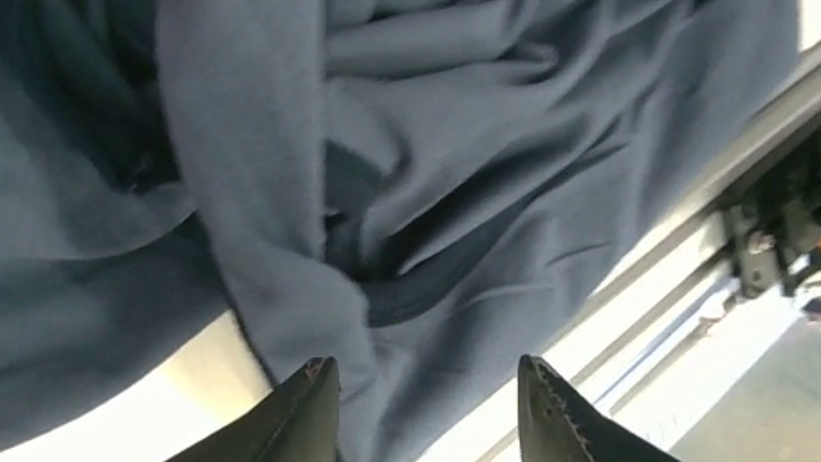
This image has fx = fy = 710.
fingertip plane to the fabric at (529, 36) (m): 0.113
the fabric at (529, 36) left-right relation to gripper: right
